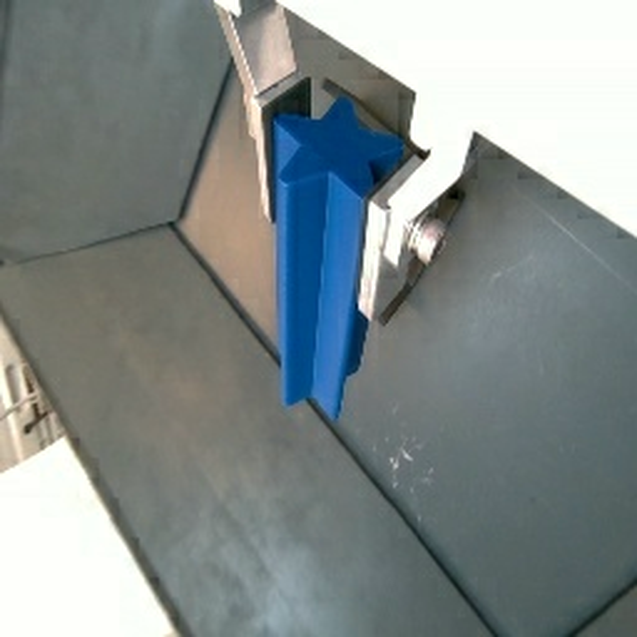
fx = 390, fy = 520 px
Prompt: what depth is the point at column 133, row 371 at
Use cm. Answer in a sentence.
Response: It's 44.3 centimeters away.

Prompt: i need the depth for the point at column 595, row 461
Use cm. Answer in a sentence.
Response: It's roughly 31.1 centimeters from the lens.

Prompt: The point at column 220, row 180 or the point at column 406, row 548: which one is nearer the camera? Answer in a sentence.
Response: The point at column 406, row 548 is closer.

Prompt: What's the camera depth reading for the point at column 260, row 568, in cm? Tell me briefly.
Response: Close to 37.9 centimeters.

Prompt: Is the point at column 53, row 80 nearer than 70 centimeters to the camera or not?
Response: yep

